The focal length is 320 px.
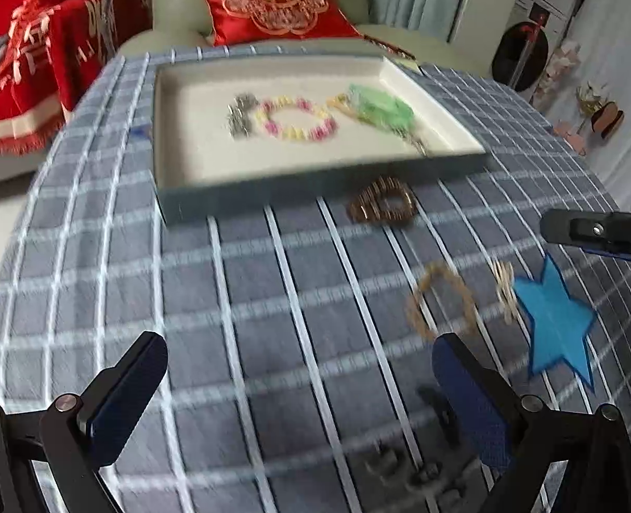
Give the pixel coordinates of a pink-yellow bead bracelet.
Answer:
(296, 121)

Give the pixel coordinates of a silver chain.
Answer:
[241,116]

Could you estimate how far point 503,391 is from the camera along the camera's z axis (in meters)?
0.073

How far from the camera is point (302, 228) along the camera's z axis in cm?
21.4

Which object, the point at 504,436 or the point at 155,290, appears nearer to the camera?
the point at 504,436

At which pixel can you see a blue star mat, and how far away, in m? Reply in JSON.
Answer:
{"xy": [556, 319], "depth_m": 0.205}

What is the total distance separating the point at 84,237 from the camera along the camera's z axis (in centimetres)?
18.2

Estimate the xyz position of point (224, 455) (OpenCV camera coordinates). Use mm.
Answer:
(-42, 97, 129)

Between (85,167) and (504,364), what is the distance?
0.358 meters

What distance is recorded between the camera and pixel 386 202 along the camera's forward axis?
0.773ft

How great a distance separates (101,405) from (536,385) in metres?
0.240

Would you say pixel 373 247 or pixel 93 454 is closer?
pixel 93 454

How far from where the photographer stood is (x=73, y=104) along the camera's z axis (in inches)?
21.91

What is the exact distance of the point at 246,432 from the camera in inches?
5.41

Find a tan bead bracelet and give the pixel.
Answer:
(442, 301)

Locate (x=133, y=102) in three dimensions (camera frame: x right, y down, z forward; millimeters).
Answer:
(-199, -168, 282)

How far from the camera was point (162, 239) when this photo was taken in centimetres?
19.2

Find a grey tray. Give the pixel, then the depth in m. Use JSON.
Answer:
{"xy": [296, 186], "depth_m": 0.208}

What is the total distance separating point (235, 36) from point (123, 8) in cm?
63.1

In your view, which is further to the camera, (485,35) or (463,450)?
(485,35)

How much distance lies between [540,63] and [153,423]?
225.5 cm

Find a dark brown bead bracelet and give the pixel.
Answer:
[382, 202]

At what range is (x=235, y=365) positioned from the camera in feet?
0.512
